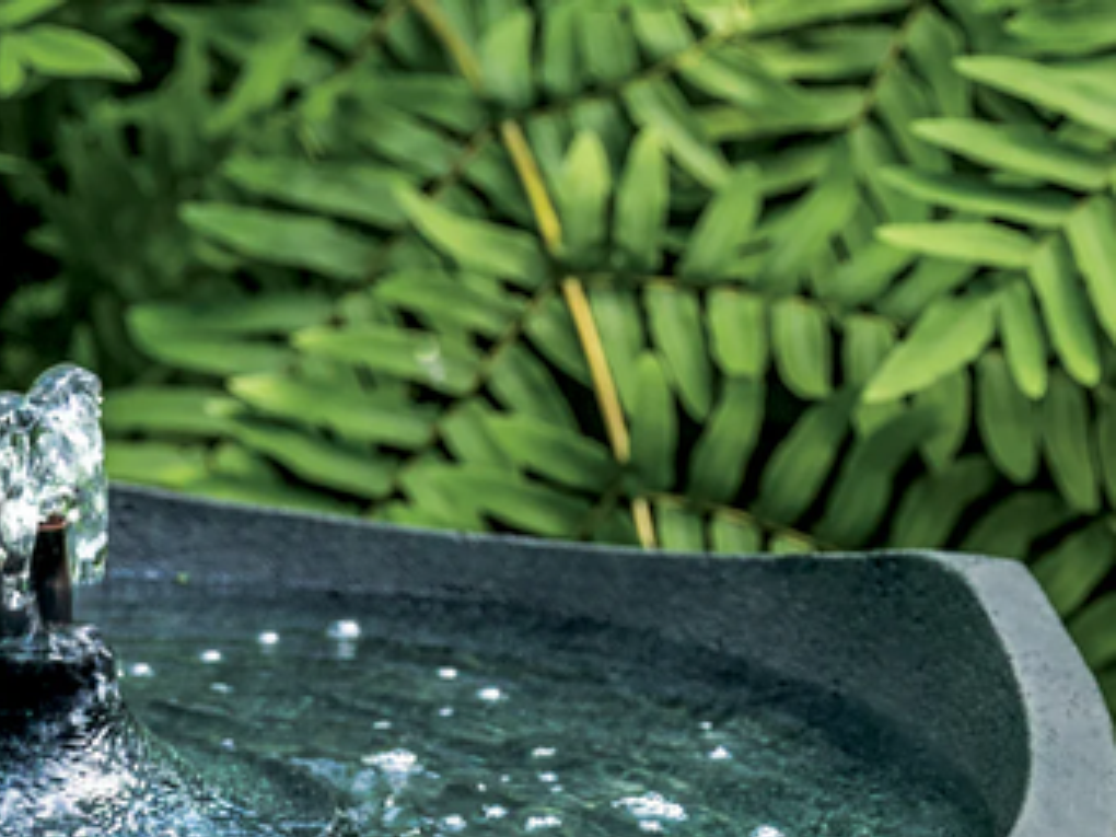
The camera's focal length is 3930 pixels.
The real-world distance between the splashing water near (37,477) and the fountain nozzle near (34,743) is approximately 74 millimeters.
